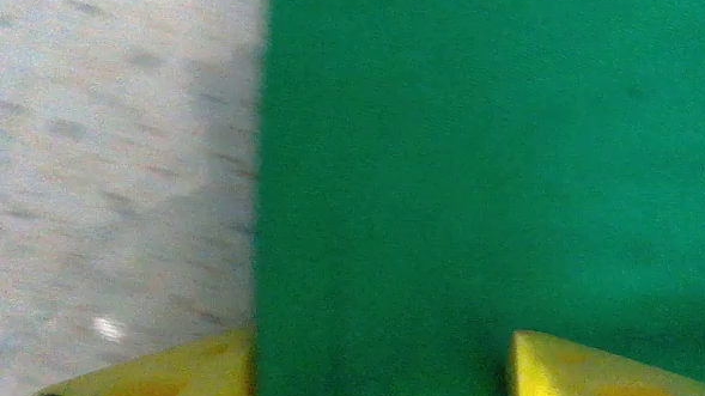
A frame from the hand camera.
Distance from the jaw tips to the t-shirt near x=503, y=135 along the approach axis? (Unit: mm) 26
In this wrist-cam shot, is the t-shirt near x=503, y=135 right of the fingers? yes
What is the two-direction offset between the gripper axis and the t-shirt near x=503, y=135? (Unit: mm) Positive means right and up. 24, 37
